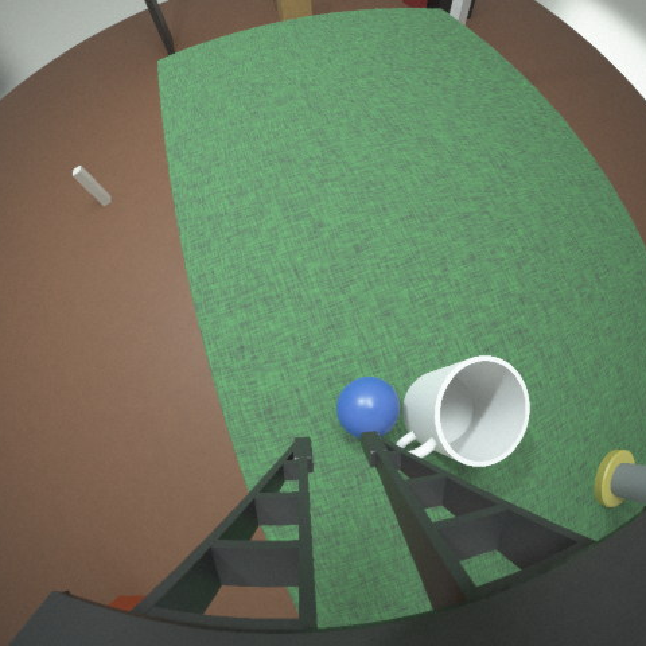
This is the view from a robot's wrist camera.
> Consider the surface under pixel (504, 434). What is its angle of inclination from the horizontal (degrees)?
90 deg
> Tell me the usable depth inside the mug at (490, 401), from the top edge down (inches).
4 in
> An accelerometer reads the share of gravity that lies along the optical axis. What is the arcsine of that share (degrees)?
77 deg
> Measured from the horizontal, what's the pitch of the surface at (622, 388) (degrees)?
0 deg
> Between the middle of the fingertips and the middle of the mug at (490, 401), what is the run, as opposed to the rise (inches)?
5 in
